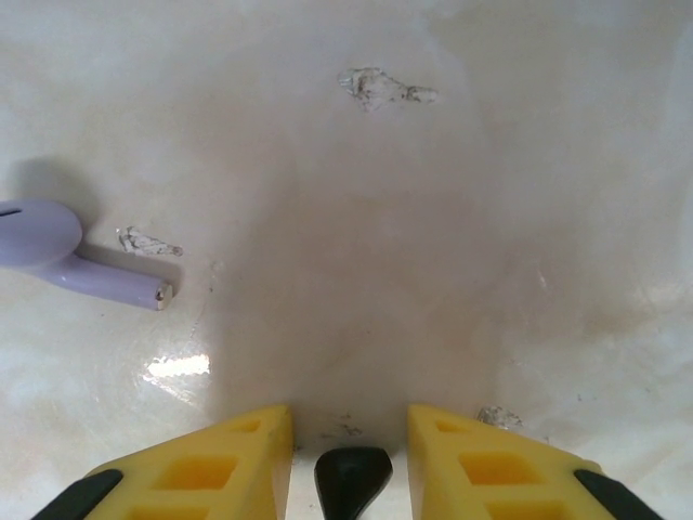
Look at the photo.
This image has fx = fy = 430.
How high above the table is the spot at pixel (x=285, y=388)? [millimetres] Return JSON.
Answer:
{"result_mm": 0}
